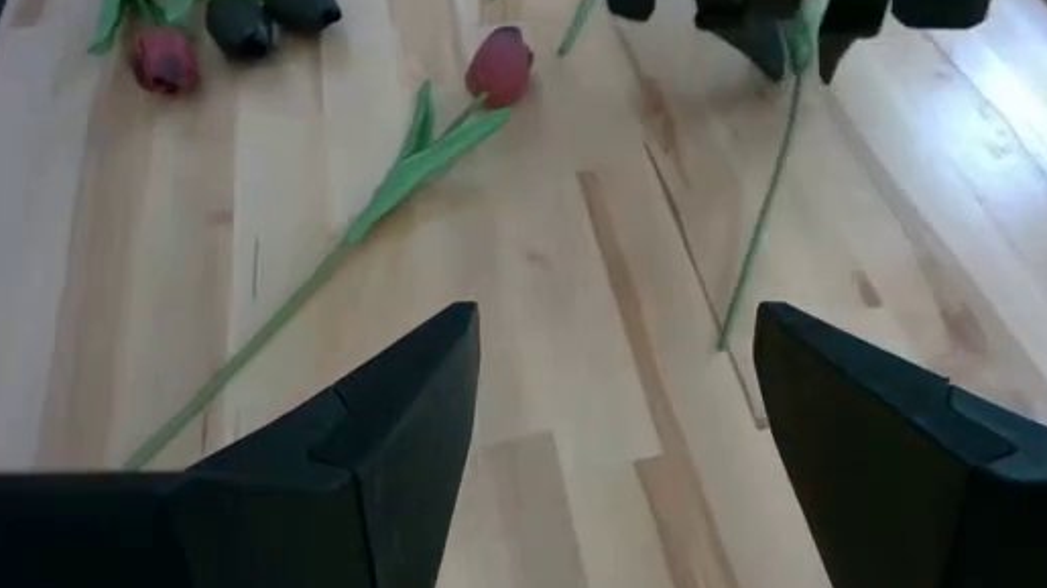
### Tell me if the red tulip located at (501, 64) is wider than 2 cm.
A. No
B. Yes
B. Yes

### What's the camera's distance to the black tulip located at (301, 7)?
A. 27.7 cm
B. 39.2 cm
B. 39.2 cm

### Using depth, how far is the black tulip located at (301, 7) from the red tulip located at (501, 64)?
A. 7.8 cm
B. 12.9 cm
B. 12.9 cm

